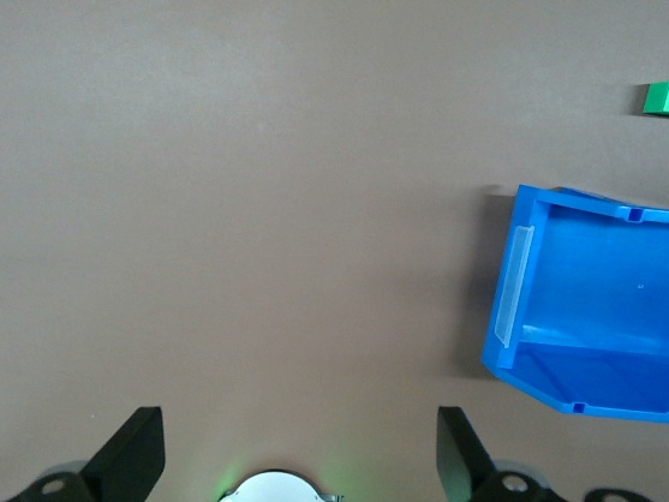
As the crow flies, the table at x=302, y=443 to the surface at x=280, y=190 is 391 millimetres.
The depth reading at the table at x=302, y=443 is 713 millimetres.
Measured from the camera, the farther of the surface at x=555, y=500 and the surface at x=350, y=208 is the surface at x=350, y=208.
